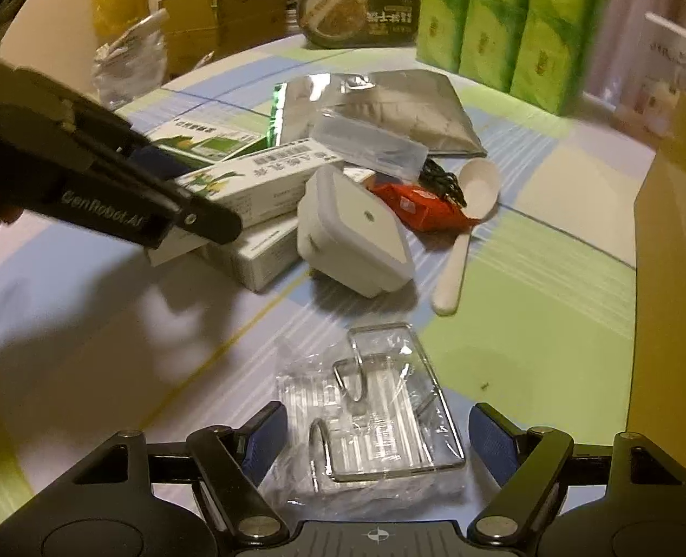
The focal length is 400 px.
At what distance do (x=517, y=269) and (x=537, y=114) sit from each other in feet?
0.999

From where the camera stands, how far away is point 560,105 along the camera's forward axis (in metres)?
0.426

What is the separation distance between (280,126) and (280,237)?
0.496 feet

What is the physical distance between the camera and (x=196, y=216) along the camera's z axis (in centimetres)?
15.8

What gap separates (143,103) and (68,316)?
35.4cm

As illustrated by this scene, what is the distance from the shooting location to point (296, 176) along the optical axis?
0.723 feet

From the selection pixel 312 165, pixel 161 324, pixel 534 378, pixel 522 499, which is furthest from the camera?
pixel 312 165

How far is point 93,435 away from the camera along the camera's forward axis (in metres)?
0.158

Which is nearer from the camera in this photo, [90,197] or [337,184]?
[90,197]

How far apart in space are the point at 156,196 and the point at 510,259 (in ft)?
0.690

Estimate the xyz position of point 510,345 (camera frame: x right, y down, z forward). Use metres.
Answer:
(0.089, 0.035, 0.200)

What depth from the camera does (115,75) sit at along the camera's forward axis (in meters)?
0.957

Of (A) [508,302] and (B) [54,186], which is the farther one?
(A) [508,302]

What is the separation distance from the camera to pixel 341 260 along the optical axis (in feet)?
0.636

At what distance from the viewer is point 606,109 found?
49.1 cm

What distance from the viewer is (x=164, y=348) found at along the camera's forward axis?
19.5cm

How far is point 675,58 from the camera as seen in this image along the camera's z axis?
12.49 inches

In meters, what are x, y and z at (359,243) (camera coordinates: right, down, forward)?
(0.008, -0.017, 0.190)

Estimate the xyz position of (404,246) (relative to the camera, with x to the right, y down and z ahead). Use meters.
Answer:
(0.032, -0.017, 0.214)

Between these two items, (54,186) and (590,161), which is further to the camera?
(590,161)

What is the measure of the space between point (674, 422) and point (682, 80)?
47.4 centimetres

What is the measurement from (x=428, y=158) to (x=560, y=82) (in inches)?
10.65

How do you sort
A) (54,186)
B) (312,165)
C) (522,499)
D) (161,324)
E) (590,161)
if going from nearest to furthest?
(522,499)
(54,186)
(161,324)
(312,165)
(590,161)
